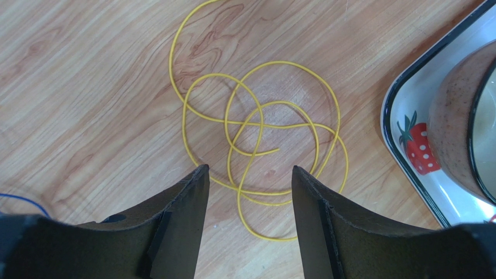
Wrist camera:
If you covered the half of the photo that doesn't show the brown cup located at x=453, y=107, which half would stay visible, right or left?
Right.
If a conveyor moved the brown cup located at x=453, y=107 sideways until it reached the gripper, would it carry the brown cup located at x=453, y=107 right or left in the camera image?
Left.
